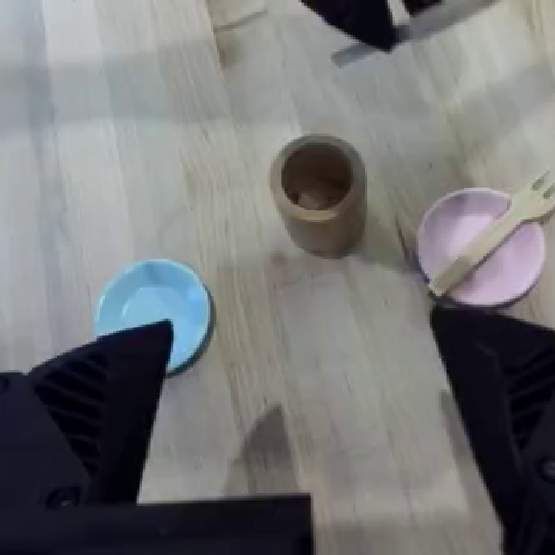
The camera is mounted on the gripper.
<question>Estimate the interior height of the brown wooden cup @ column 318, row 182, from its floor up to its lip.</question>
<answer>Around 4.7 cm.</answer>
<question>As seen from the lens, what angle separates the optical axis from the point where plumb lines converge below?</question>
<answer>Around 19°.</answer>
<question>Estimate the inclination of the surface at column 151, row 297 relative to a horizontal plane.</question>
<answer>Around 2°.</answer>
